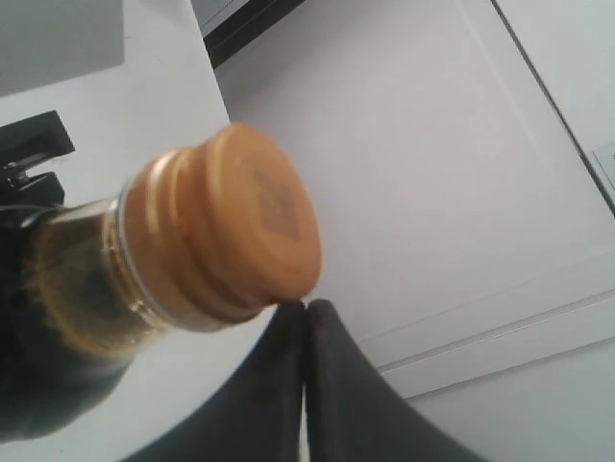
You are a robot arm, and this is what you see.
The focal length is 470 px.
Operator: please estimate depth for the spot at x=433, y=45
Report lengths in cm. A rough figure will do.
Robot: 92 cm
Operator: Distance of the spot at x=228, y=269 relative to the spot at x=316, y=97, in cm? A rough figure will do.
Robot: 98 cm
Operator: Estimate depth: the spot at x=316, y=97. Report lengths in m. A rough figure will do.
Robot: 1.04 m
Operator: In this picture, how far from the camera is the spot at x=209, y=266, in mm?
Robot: 102 mm
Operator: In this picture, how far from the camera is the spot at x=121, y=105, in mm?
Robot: 446 mm
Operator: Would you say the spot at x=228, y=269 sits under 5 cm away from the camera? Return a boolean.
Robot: false
